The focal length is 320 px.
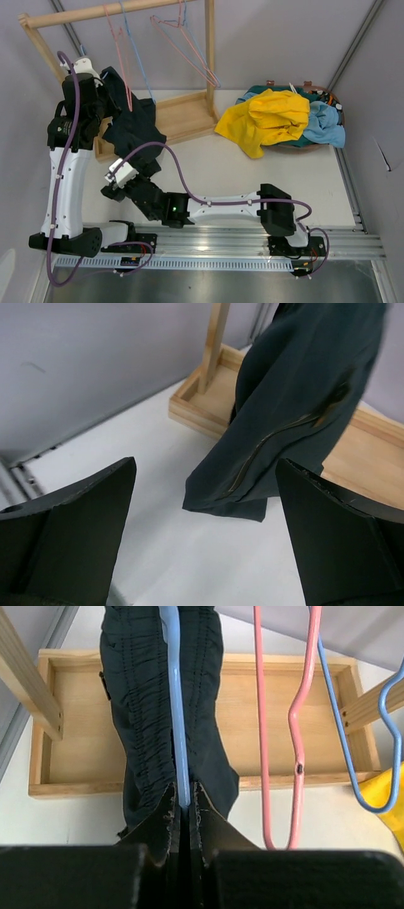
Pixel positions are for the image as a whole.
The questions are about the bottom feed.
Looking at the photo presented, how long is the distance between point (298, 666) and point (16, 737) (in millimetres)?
516

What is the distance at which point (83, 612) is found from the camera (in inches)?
22.97

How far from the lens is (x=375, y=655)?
0.663 meters

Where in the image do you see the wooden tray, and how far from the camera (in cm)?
[72, 757], 50.1 cm

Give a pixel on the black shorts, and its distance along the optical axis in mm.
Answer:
(142,699), 228 mm

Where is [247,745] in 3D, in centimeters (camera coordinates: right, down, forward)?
(7.9, -2.2, 56.6)

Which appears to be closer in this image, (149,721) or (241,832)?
(149,721)

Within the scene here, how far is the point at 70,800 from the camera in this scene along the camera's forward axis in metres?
0.491

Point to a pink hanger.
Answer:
[293, 716]

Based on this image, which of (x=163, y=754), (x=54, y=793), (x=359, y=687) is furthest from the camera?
(x=359, y=687)

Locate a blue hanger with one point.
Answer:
[173, 674]

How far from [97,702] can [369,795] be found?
1.606 feet

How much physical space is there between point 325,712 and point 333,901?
2.079 feet

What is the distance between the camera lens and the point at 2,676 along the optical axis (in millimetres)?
311

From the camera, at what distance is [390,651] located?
25.35 inches

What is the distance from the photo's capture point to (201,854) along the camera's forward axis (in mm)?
71

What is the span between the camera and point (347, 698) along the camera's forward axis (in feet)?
2.006

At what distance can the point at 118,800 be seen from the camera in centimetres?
50.5

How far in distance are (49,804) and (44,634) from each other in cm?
32.8

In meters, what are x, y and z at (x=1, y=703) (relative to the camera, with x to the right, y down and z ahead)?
(-0.322, -0.087, 0.490)

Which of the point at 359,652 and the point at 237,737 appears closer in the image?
the point at 237,737
